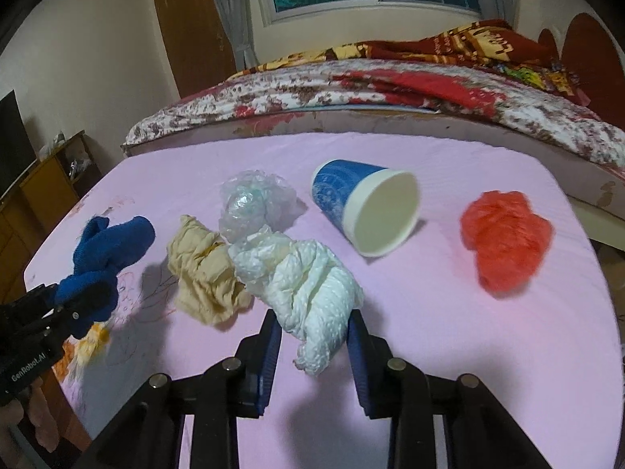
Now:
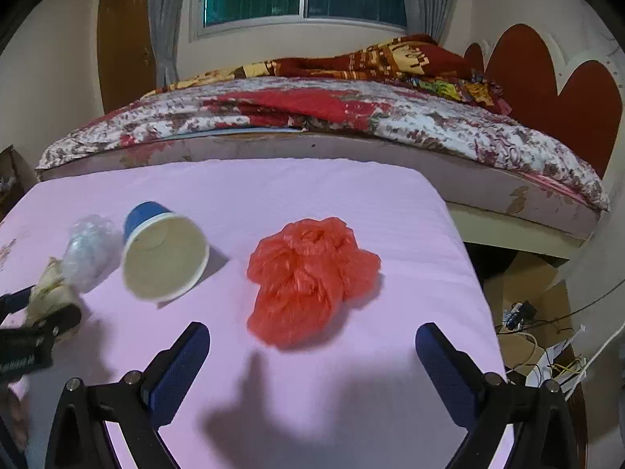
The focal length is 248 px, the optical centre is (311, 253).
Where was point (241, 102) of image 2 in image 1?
[376, 80]
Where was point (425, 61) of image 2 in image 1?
[509, 47]
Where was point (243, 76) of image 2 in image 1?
[334, 58]
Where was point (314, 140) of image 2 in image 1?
[449, 122]
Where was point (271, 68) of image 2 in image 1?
[362, 50]
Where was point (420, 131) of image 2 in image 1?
[536, 123]
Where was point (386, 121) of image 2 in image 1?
[508, 111]
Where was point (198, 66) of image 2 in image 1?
[277, 50]
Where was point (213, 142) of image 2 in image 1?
[348, 116]
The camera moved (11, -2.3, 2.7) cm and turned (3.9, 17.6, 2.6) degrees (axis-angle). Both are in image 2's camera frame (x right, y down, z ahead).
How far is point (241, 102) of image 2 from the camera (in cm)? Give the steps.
In image 1: (376, 80)
Lens distortion: too large to triangulate
Depth by eye ≈ 36.4 cm
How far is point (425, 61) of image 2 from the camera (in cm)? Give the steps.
In image 1: (509, 47)
Lens distortion: too large to triangulate
Depth by eye ≈ 78.3 cm
